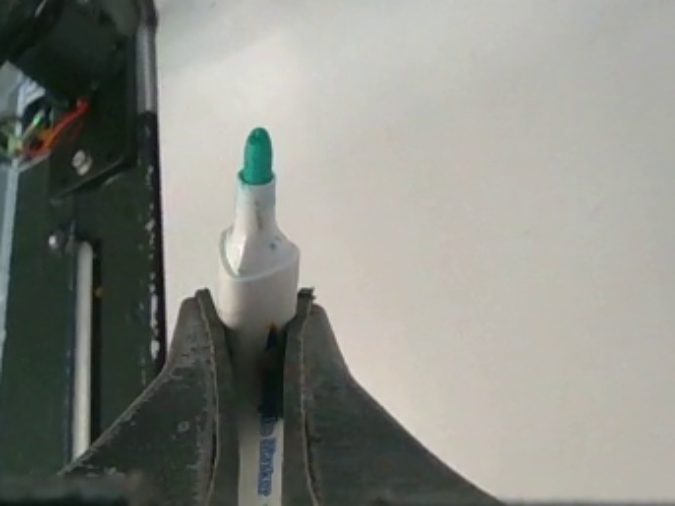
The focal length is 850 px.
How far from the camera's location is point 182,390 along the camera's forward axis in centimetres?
9.9

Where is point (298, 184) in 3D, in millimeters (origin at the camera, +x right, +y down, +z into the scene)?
(-22, -38, 460)

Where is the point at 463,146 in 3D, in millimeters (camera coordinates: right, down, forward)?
(60, -52, 418)

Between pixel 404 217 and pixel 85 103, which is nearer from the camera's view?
pixel 404 217

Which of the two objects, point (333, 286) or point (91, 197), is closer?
point (333, 286)

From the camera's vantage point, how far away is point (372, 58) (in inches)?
18.70

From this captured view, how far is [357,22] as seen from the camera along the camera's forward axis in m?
0.493

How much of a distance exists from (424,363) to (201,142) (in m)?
0.217

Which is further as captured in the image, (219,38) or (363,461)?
(219,38)

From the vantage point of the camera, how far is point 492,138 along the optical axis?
0.411m

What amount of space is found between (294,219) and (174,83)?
0.537 ft

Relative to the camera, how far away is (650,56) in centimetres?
38.8

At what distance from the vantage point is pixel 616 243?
359 mm

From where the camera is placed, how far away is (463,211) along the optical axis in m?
0.402

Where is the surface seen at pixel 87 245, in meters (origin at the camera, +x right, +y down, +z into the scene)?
(-0.157, -0.005, 0.522)

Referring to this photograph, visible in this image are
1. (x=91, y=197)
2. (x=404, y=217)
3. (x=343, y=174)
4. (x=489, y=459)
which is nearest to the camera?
(x=489, y=459)

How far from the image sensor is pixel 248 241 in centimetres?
11.8

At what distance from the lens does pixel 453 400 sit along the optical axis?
36.4 centimetres

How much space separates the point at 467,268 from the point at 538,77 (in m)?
0.102

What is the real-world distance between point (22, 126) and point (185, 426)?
57.8cm

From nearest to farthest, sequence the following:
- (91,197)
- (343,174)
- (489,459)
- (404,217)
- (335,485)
(335,485) < (489,459) < (404,217) < (343,174) < (91,197)

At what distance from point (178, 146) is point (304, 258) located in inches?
5.54

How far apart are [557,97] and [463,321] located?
0.382 feet
